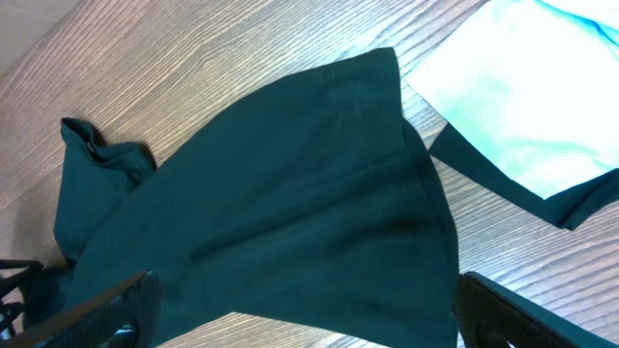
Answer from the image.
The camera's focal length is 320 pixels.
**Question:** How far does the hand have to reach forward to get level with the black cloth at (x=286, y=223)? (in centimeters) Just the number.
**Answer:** 24

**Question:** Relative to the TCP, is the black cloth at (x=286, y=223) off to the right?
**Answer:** No

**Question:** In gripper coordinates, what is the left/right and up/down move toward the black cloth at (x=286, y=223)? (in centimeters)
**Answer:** 2 left, 13 down

